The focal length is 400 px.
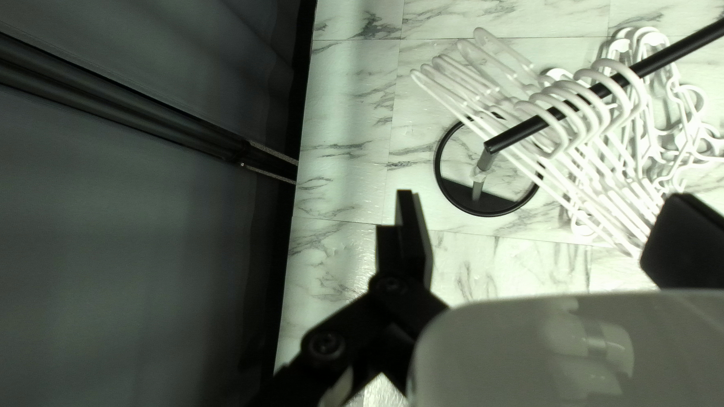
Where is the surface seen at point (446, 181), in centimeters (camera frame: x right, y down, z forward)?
(12.8, -5.1, 64.1)

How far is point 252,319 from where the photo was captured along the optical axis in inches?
31.84

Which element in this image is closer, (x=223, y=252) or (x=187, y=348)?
(x=187, y=348)

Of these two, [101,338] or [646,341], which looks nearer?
[646,341]

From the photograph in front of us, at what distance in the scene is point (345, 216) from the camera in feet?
2.23

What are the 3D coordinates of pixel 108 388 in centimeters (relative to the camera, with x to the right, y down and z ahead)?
(-30.6, 20.9, 49.7)

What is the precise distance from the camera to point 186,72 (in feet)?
1.92

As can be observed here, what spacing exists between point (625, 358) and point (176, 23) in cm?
64.2

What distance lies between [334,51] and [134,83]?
1.084 feet

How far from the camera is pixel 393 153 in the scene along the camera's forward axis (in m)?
0.67

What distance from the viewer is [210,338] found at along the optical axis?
2.251 ft

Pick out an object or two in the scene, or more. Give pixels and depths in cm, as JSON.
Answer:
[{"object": "rack", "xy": [520, 134], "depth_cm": 28.7}]

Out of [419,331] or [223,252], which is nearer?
[419,331]

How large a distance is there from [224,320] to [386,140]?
1.361 feet

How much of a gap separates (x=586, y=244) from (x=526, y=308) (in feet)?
1.91

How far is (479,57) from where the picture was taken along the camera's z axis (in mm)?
642

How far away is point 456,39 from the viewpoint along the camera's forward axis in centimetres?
65.3

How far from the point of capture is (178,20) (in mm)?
568
